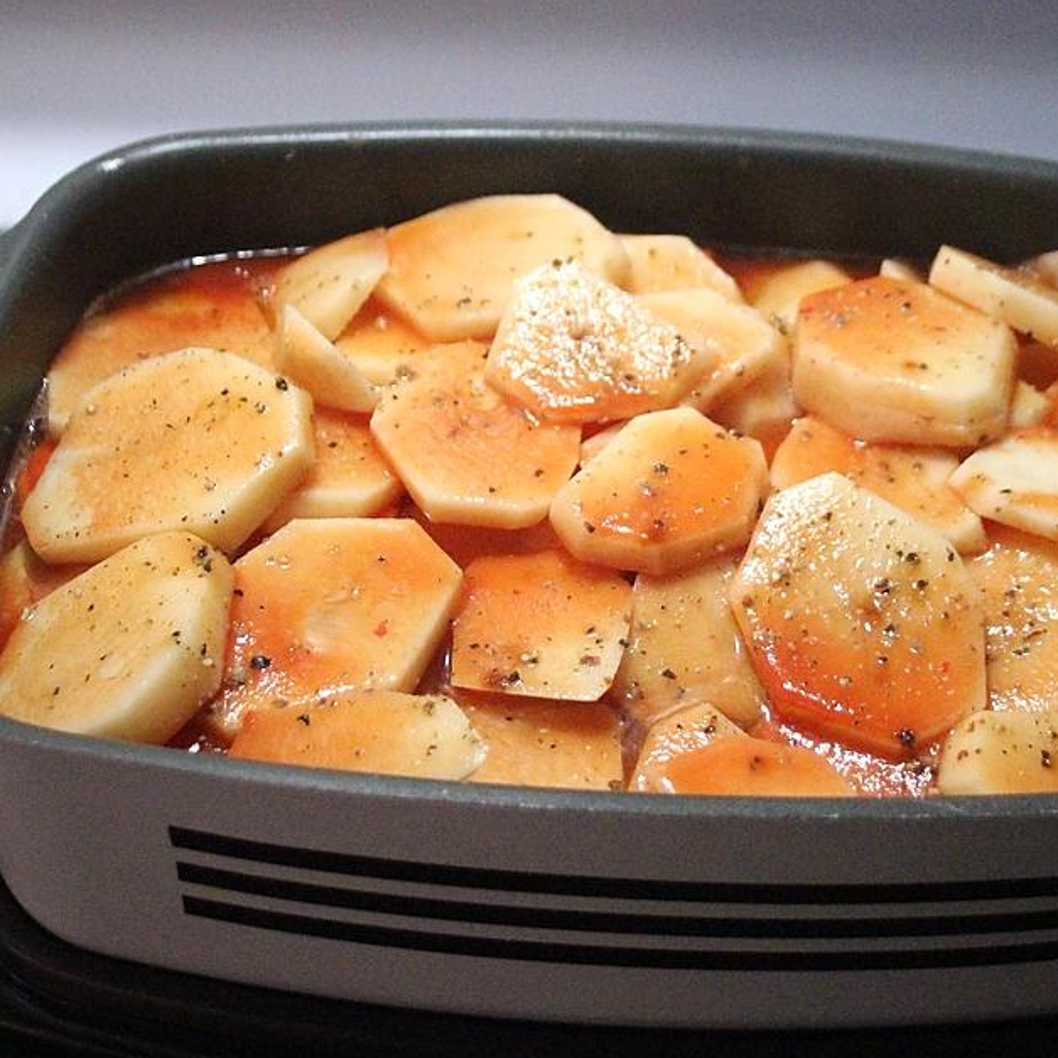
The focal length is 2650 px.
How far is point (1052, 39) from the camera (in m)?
0.680
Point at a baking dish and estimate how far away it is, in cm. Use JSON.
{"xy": [643, 854], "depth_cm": 46.0}
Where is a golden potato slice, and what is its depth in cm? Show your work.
Position in the image: (171, 456)
Endpoints: (24, 517), (309, 400)
Size in the image = sqrt((309 - 24)^2 + (517 - 400)^2) = 308 px
Real size ≈ 6.6 cm
Distance = focal length * real size / size in the image = 2650 * 6.6 / 308 = 56.8 cm
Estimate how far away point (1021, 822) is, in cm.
45.4
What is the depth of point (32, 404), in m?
0.594
